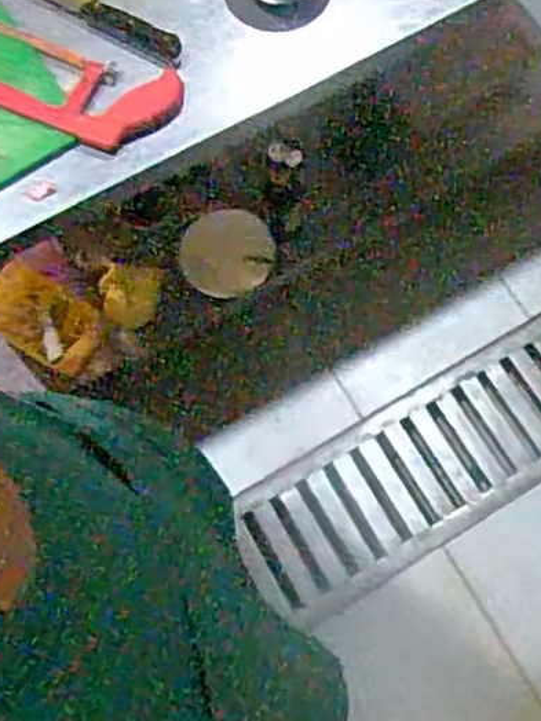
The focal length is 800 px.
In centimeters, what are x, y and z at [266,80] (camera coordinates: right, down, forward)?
(-0.5, -30.9, 85.8)

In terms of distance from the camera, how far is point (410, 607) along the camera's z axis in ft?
4.81

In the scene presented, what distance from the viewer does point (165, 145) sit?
82.6cm

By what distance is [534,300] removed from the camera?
1.61 meters

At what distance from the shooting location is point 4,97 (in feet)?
2.73

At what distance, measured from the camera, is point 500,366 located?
5.208ft

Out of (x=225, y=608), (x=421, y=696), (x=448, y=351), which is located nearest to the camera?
(x=225, y=608)

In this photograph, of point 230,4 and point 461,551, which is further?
point 461,551

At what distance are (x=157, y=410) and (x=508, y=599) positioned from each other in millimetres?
904

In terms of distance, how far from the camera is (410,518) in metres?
1.52

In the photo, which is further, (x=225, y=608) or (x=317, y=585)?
(x=317, y=585)

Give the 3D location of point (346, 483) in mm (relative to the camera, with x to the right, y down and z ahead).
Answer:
(145, 232, 1541)

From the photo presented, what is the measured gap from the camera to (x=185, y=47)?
0.85 m

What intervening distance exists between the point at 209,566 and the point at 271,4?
1.932 feet

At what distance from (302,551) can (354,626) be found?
0.16m

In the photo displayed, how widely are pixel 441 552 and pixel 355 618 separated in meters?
0.20

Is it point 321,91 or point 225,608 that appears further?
point 321,91

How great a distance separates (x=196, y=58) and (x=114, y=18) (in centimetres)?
10.7

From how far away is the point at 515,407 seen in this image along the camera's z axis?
1567 millimetres

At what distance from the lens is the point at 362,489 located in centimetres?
153.6

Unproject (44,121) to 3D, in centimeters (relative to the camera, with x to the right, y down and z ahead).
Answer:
(-23.5, -24.9, 82.0)

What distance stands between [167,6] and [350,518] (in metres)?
0.99

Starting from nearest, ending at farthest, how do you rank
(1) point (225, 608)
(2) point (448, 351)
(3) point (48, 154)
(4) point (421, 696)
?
1. (1) point (225, 608)
2. (3) point (48, 154)
3. (4) point (421, 696)
4. (2) point (448, 351)
